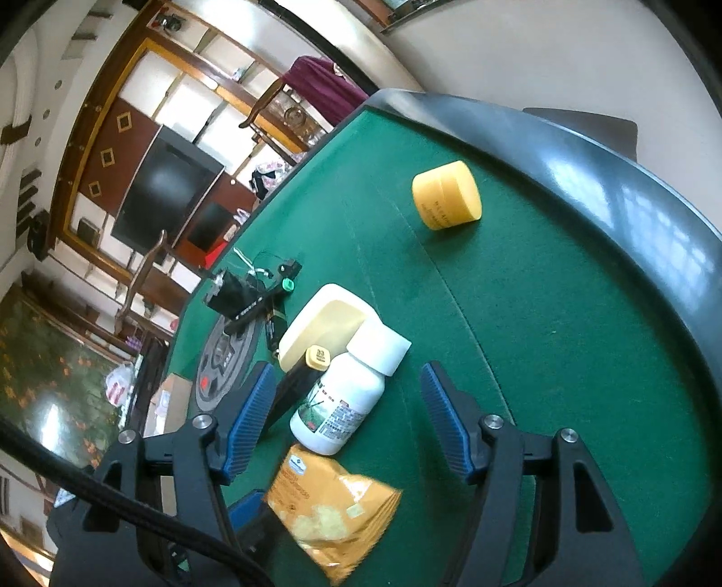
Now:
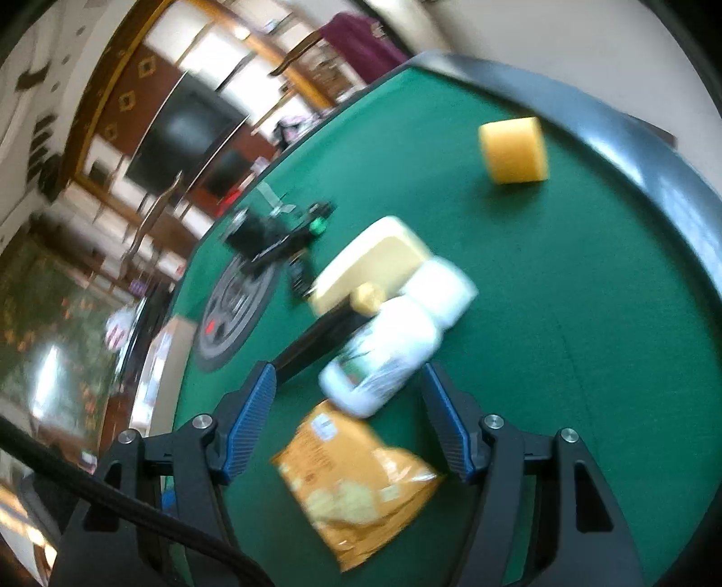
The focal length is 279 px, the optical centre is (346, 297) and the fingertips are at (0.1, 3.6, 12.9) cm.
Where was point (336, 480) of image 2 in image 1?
[312, 506]
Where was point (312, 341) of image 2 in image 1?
[283, 393]
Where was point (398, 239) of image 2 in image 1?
[341, 302]
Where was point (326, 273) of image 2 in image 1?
[287, 335]
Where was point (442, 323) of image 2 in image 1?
[380, 373]
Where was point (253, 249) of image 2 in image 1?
[235, 310]
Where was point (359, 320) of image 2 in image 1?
[316, 374]
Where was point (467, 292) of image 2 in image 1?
[400, 345]
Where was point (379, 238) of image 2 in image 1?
[326, 301]
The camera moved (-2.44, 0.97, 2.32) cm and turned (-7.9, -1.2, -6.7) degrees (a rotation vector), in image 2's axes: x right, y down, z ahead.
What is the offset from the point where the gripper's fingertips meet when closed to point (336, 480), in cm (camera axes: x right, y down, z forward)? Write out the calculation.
Match in image 1: (312, 506)
Lens distortion: too large to triangulate
Estimated depth ≈ 9.7 cm
Right of the camera ≈ -0.4 cm
Down from the camera ≈ 7.5 cm
From the fingertips = (right, down, depth) - fingertips = (-0.4, 7.5, 9.7) - (0.1, 3.6, 12.9) = (-0.5, 3.9, -3.2) cm
Would the fingertips close on that exact spot? no
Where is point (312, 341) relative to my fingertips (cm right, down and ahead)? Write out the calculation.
Match in image 1: (283, 393)
Lens distortion: too large to triangulate
Estimated depth ≈ 13.9 cm
Right of the camera = (x - centre x) × depth / focal length = (312 - 346) × 13.9 / 279 = -1.7 cm
Down from the camera = (y - centre y) × depth / focal length = (341 - 297) × 13.9 / 279 = 2.2 cm
From the fingertips = (right, down, depth) - fingertips = (-1.7, 2.2, 13.9) - (0.1, 3.6, 12.9) = (-1.8, -1.4, 1.0) cm
Would the fingertips close on that exact spot? maybe
